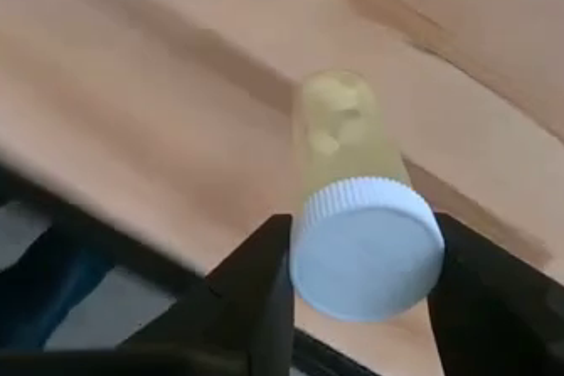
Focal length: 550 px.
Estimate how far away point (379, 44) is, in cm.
17.7
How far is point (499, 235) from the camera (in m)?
0.20
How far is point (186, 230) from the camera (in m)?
0.22
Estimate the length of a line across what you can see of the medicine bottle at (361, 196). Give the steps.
Real size ≈ 2.1 cm
Edge pixels: (300, 195), (423, 198)
Size in the image = √((423 − 300)² + (198 − 195)²) = 123 px
